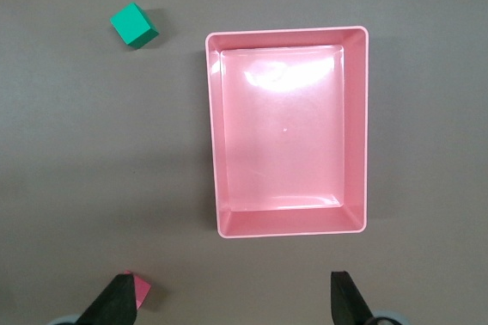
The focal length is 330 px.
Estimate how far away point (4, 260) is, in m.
0.657
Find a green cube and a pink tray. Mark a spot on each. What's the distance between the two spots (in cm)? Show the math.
Green cube: at (131, 23), depth ≈ 53.4 cm
Pink tray: at (289, 89), depth ≈ 60.1 cm
Gap in the image plane ≈ 27.7 cm
Depth gap = 60.1 − 53.4 = 6.7 cm
Distance = √(gap in the image plane² + depth gap²) = √(27.7² + 6.7²) = 28.5 cm
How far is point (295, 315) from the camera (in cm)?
67.6
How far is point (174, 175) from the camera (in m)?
0.627
